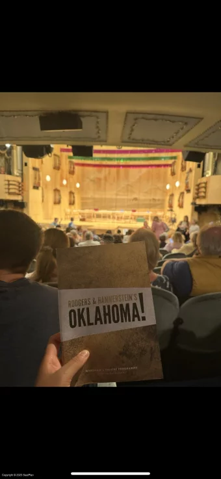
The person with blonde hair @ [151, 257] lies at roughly 222 centimetres from the camera.
